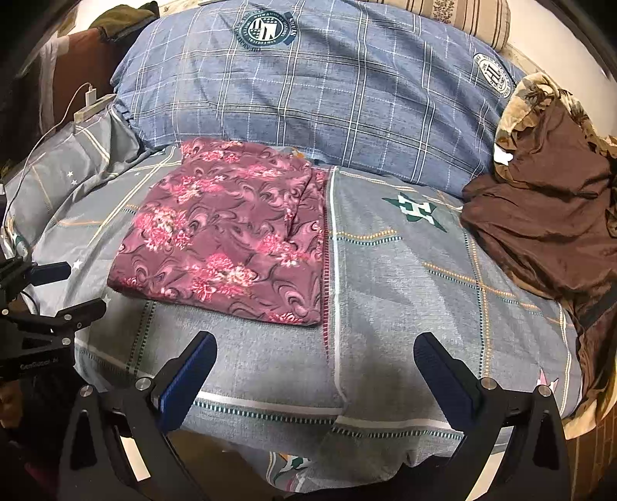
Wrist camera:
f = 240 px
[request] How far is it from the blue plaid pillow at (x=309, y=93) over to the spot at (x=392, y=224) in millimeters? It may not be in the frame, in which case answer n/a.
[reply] 347 mm
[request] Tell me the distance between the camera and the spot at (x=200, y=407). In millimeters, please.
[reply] 142 mm
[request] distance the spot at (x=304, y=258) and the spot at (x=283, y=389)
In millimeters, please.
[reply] 119 mm
